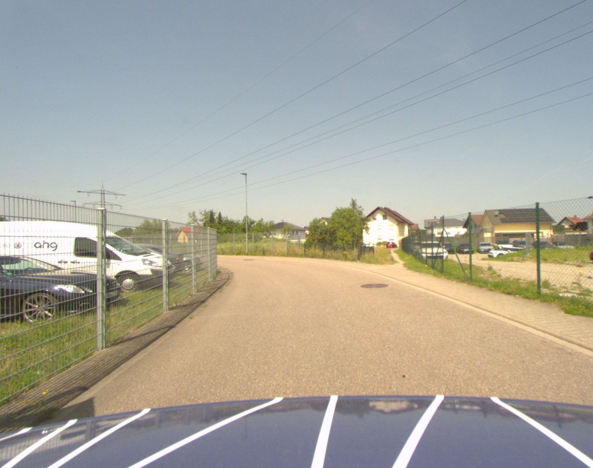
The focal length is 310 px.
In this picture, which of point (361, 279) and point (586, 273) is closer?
point (361, 279)

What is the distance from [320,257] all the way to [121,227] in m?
17.8

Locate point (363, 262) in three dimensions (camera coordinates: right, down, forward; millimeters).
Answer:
(4126, 1696, 18497)

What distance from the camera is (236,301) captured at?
9.15 meters

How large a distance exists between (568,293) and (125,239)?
1246 cm

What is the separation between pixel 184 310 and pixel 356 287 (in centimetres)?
527

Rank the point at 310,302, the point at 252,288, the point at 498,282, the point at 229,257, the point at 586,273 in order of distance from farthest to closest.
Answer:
the point at 229,257
the point at 586,273
the point at 498,282
the point at 252,288
the point at 310,302

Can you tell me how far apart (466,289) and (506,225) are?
52.3 metres

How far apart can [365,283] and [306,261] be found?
34.5 feet

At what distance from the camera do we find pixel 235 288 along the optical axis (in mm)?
11834

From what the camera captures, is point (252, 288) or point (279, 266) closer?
point (252, 288)

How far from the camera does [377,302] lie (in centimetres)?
775

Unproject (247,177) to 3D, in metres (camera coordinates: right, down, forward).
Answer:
(-4.41, -5.31, 30.11)

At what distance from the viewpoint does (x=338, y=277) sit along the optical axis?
1290 centimetres

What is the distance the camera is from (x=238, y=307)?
8387mm

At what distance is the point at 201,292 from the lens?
1083 cm

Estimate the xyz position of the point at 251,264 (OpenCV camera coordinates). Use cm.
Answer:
(-291, 205, 2155)

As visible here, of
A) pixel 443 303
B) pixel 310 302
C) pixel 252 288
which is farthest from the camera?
pixel 252 288

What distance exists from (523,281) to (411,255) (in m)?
12.7

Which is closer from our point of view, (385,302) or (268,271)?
(385,302)

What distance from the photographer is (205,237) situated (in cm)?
1192

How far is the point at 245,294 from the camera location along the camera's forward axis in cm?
1024

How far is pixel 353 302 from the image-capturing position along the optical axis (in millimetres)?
8036
